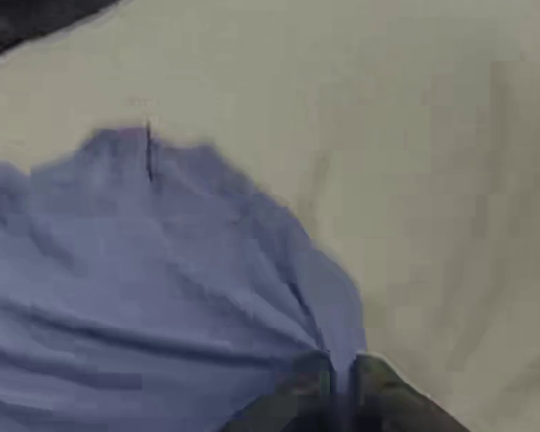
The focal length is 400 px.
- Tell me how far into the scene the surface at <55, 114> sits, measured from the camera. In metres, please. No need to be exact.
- That's 0.41 m.
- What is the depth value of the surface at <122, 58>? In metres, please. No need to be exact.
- Roughly 0.48 m.
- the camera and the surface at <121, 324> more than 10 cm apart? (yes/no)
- yes
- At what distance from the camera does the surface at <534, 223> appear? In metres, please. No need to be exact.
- About 0.23 m.
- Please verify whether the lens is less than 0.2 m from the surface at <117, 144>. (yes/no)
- no
